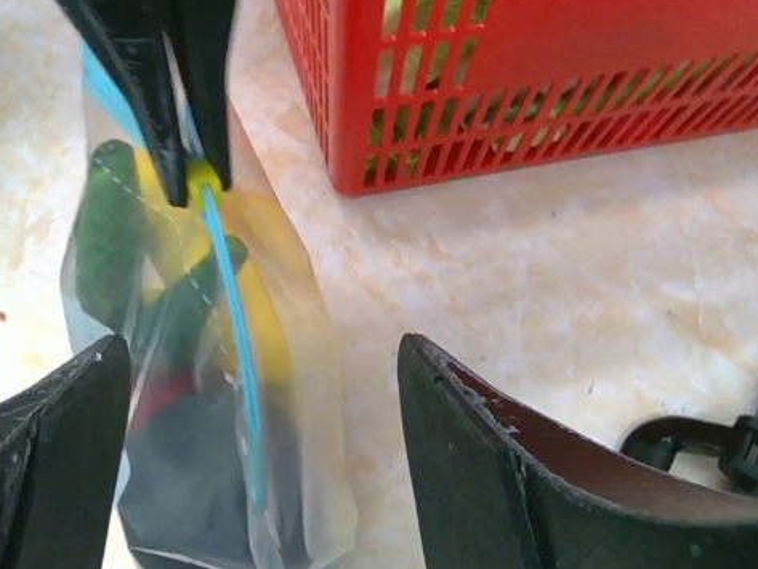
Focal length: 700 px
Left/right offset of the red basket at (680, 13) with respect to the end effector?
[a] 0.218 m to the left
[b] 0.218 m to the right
[b]

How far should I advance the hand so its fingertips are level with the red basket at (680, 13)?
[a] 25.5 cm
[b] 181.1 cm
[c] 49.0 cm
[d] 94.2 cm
[a]

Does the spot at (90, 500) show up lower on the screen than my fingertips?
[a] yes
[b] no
[a]

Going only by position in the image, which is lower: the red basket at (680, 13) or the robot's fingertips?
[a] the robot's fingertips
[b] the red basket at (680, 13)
[a]

